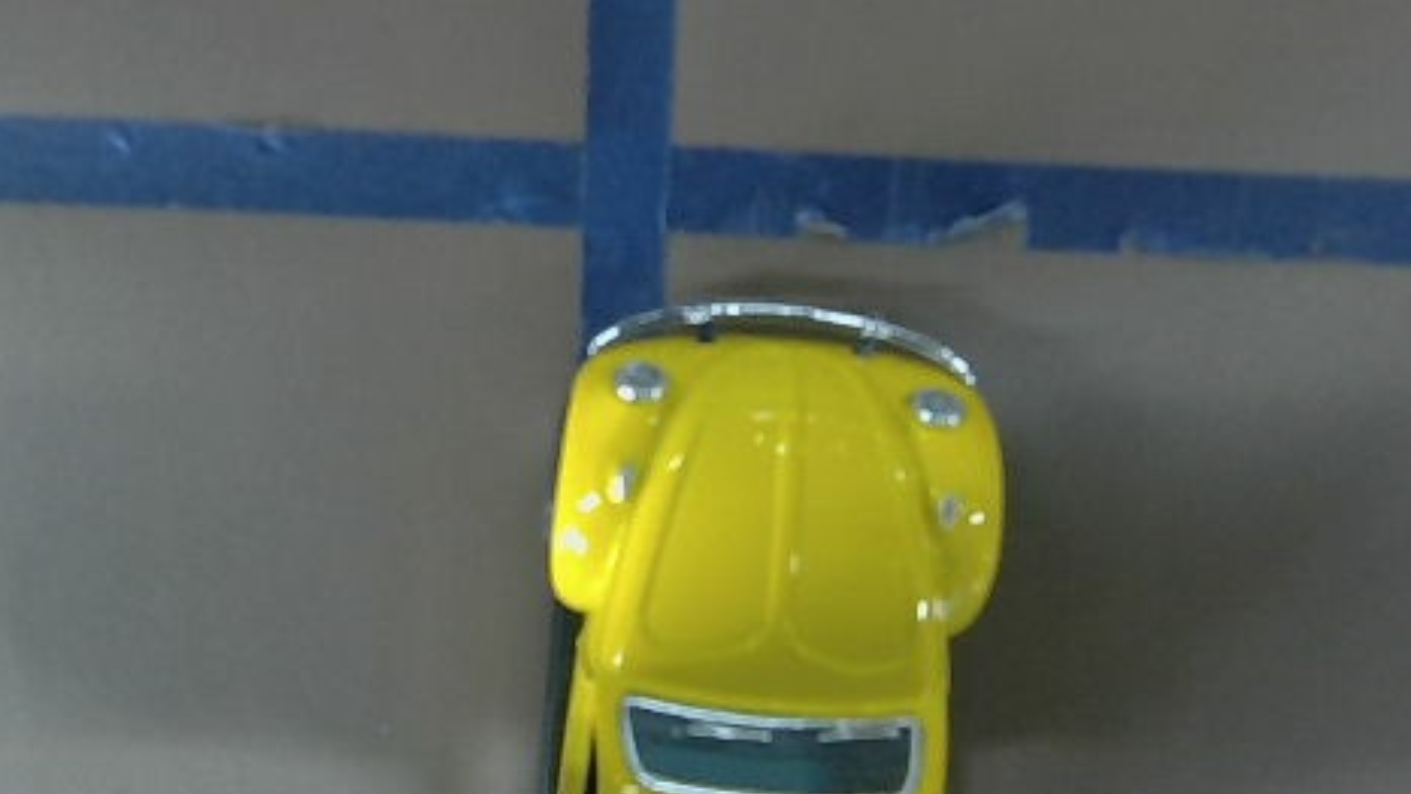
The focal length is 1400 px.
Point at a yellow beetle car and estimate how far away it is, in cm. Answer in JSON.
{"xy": [779, 492], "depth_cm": 13.7}
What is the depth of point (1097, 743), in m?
0.18
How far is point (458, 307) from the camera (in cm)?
16.6
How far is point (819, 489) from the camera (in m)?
0.14
